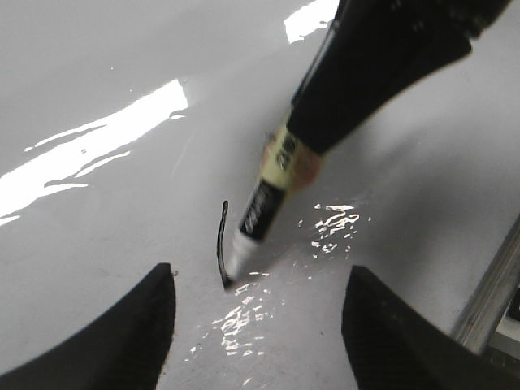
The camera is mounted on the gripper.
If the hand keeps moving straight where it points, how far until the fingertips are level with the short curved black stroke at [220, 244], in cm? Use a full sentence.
The axial distance from the jaws to the short curved black stroke at [220, 244] is 7.7 cm.
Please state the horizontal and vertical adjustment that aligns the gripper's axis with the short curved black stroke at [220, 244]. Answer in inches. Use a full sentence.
In gripper coordinates, pointing the fingers straight at the short curved black stroke at [220, 244] calls for a shift of 0.7 in left and 1.1 in down.
